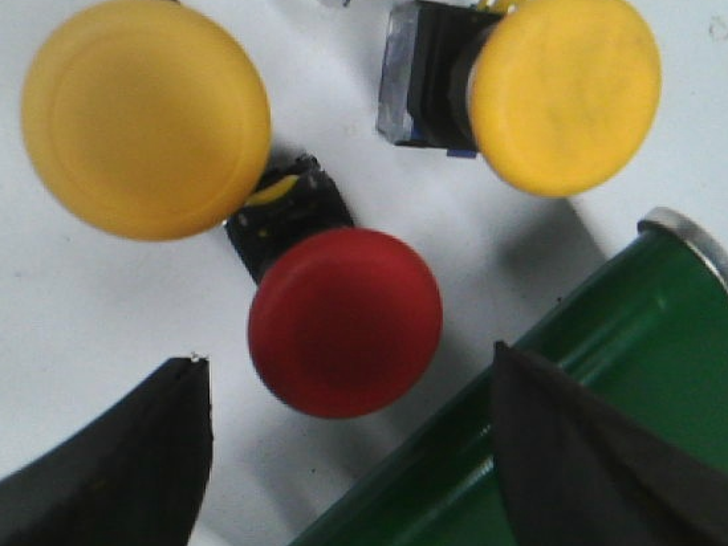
Need the closer of pixel [303, 461] and pixel [332, 61] to the camera.
pixel [332, 61]
If I'm looking through this camera, how far away is pixel [703, 312]? [centimeters] Digits only.
15.3
If you stretched a string from pixel [332, 61] straight to pixel [303, 461], how long would it be? [centimeters] Digits only.
13.1
Is pixel [487, 289] at less than 9 cm from the camera?
No
So how far away from us is pixel [196, 386] in this picture? [centimeters] Digits only.
11.3
Report the depth value at pixel [192, 119]. [centimeters] Digits only.
10.4
How far into the scene is pixel [568, 520], counting from the camera? [centimeters] Digits only.
9.4
